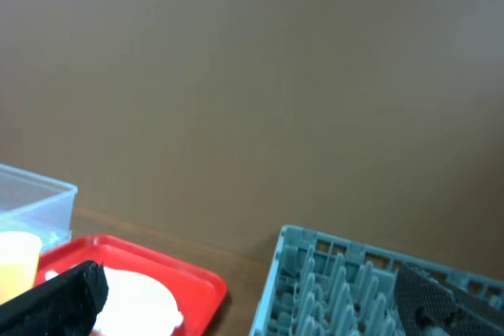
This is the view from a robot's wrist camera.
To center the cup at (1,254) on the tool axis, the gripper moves 32.2 cm to the left and 19.9 cm down.
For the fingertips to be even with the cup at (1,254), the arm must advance 23.7 cm.
